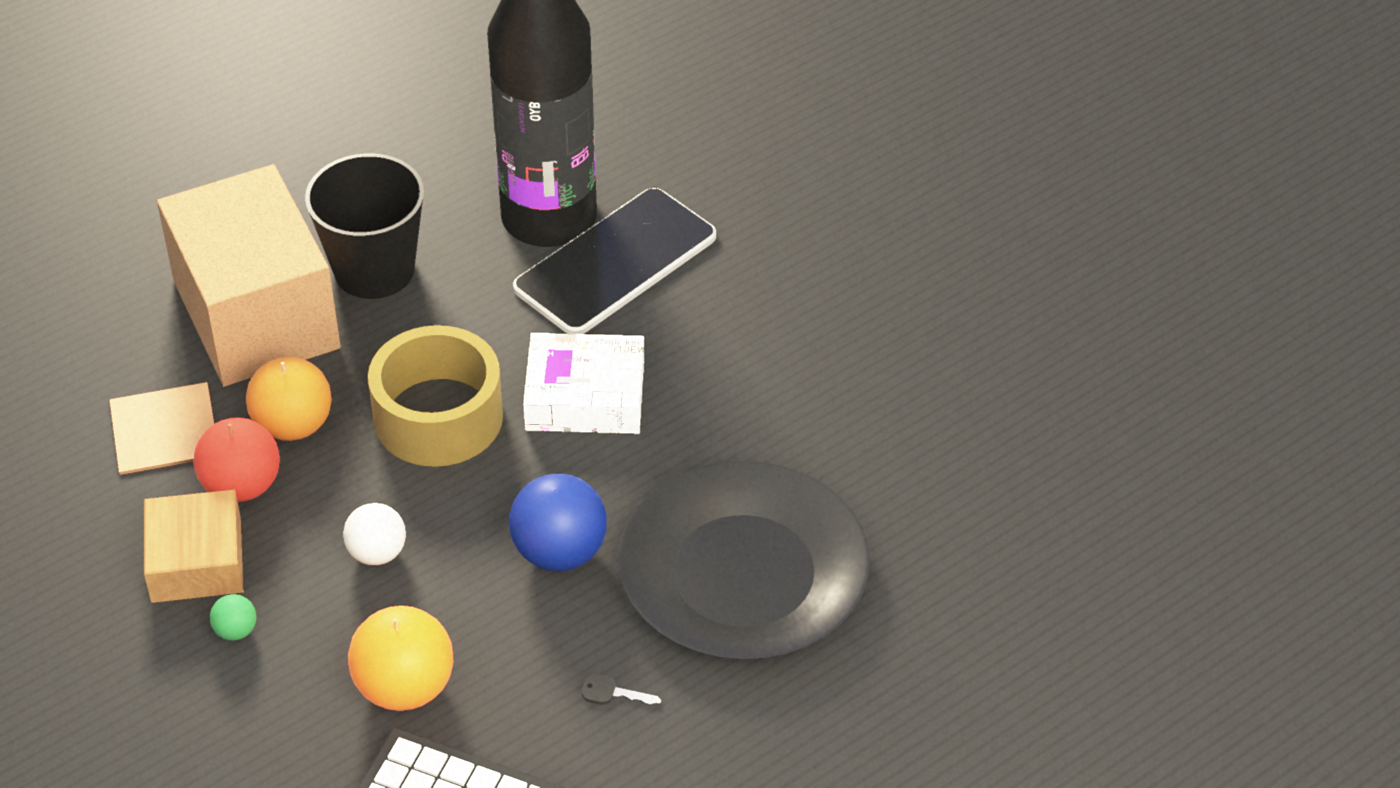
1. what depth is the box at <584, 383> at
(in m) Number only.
1.88
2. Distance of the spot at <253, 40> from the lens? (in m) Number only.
2.18
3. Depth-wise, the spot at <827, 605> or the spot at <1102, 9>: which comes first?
spot at <827, 605>
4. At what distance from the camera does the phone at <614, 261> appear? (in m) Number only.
1.99
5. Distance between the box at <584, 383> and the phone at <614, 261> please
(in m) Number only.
0.15
